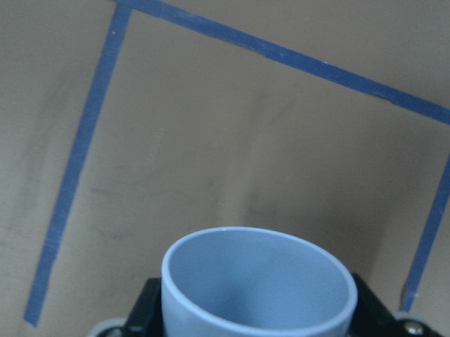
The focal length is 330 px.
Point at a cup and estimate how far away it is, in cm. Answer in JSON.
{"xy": [236, 281], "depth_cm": 16.8}
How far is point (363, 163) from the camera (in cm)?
21.7
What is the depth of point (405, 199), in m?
0.221
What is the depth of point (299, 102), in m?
0.211
